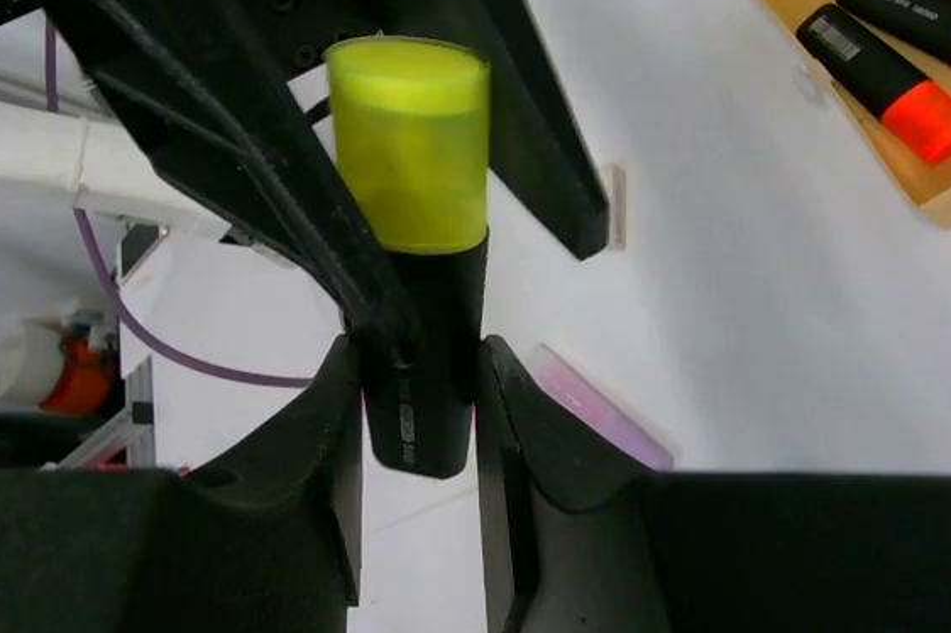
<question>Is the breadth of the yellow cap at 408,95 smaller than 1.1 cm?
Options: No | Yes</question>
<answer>No</answer>
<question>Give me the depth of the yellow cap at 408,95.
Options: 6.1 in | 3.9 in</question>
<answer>3.9 in</answer>
